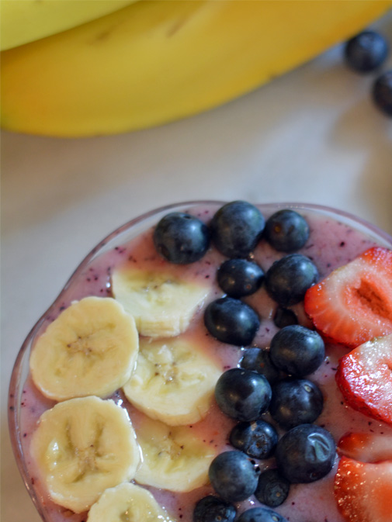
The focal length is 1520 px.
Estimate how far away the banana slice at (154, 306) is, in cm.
41.3
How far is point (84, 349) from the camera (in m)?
0.41
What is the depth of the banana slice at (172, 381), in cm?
40.4
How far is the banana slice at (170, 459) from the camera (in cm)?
39.9
